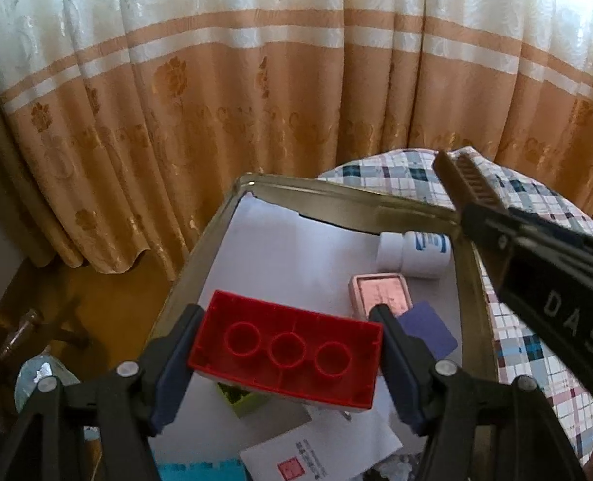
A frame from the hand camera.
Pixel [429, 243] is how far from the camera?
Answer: approximately 209 mm
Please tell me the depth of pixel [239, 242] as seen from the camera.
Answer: approximately 234 mm
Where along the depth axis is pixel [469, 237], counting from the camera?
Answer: approximately 127 mm
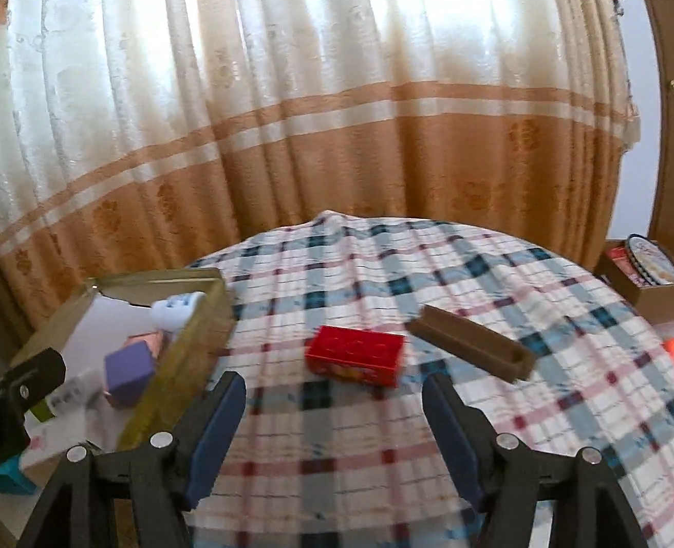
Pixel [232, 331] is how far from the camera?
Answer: approximately 273 mm
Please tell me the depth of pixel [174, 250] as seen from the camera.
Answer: approximately 582 mm
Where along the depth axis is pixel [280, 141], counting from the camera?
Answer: approximately 513 mm
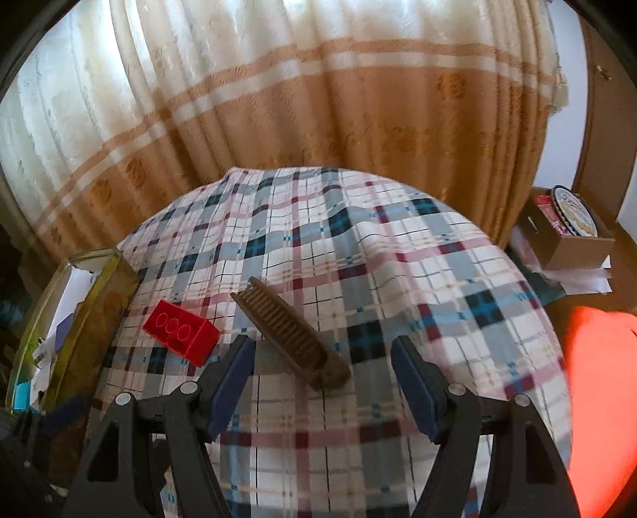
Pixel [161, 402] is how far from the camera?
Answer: approximately 65 mm
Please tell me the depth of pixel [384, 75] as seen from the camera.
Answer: approximately 373 mm
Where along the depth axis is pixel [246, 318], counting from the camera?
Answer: approximately 171 mm
